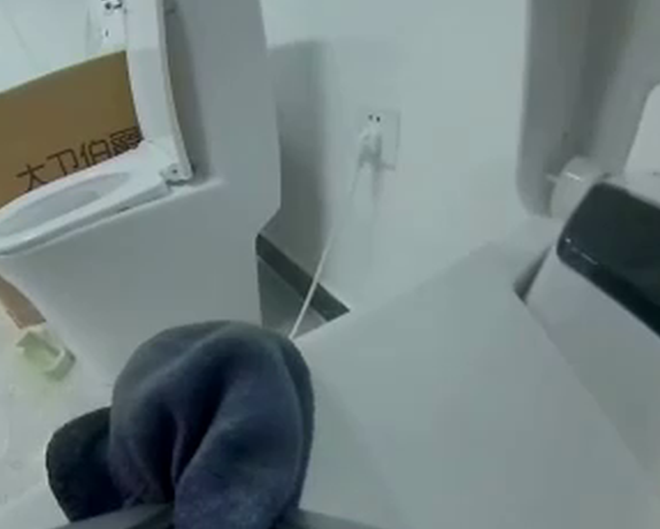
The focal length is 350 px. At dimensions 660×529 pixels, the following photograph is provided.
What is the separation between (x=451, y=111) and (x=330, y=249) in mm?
368

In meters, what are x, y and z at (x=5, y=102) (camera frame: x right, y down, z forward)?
(-0.710, -0.436, 0.569)

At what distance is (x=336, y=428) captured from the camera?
114 millimetres

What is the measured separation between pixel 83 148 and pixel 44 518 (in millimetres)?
931

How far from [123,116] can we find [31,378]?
0.734 meters

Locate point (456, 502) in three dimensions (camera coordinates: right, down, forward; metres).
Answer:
(0.045, 0.072, 0.097)

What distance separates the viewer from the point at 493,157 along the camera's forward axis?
402 mm

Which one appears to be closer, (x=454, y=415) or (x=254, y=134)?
(x=454, y=415)

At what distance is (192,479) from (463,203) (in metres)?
0.448

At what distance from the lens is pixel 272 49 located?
63.5 centimetres

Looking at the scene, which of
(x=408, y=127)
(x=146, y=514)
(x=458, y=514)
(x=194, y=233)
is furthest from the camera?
(x=194, y=233)

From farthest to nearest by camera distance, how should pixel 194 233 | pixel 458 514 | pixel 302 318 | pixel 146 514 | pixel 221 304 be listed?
pixel 302 318, pixel 221 304, pixel 194 233, pixel 458 514, pixel 146 514

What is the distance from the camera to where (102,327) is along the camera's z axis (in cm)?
53.8

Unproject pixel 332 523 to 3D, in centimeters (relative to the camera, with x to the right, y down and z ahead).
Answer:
(0.5, 6.9, 8.0)

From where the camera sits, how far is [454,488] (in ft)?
0.327

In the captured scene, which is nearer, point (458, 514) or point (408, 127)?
point (458, 514)

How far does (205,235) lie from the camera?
573mm

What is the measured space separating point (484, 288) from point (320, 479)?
103 millimetres

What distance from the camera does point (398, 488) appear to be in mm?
100

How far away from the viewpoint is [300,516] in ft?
0.271

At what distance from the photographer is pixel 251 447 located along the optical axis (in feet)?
0.279

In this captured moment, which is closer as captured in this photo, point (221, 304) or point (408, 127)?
point (408, 127)

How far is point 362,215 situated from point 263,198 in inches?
6.75
